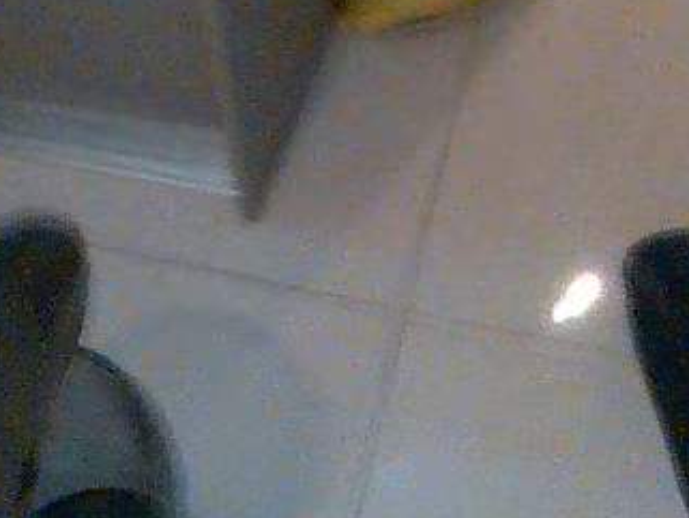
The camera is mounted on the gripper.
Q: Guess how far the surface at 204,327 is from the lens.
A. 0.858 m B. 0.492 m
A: A
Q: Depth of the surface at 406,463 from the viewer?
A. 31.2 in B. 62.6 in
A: A
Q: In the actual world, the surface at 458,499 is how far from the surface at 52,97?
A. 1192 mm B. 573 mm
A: B
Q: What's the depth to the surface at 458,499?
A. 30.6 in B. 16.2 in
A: A
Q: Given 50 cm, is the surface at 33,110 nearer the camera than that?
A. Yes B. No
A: B
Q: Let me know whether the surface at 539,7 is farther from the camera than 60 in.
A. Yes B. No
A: B
